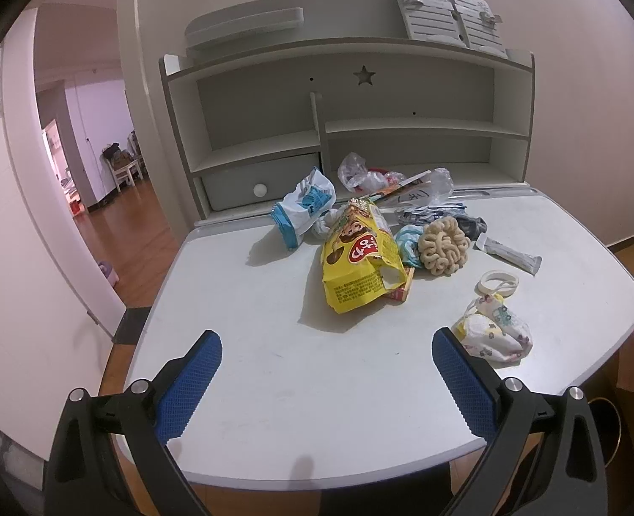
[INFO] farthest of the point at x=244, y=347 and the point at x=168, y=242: the point at x=168, y=242
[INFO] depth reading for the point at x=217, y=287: 32 cm
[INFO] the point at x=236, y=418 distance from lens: 19 cm
